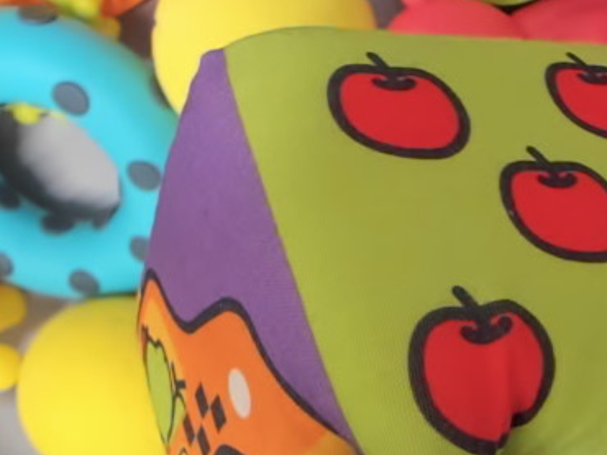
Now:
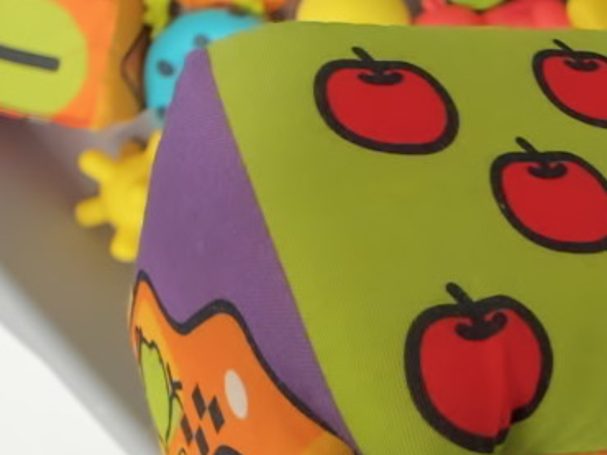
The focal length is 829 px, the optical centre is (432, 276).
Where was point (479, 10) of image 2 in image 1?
[508, 5]
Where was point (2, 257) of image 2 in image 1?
out of view
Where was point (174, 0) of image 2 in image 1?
out of view
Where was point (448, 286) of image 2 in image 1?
moved
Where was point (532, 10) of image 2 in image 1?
out of view
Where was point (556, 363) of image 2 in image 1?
moved
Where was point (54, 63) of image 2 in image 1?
out of view
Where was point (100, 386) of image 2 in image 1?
out of view
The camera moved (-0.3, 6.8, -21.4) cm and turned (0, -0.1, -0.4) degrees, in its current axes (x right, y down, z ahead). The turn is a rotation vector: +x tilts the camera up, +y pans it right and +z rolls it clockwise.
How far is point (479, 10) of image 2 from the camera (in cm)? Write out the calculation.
Same point in image 1: (508, 5)
Lens distortion: small
With the camera's turn undone = (508, 5) rotated by (0, 0.1, 0.4) degrees = (511, 5)
Shift in x = 511 − 479 = 32 px
Pixels from centre = 511 − 432 = 79 px
Depth = (focal length × move right − pixels from centre × move ahead) / shift = (829 × (-0.3) − 79 × (-21.4)) / 32 = (-248.7 − (-1690.6)) / 32 = 1441.9 / 32 = 45.1 cm
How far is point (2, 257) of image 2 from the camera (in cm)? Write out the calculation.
Same point in image 1: out of view, so can't triangulate
Depth by eye ≈ 42.8 cm
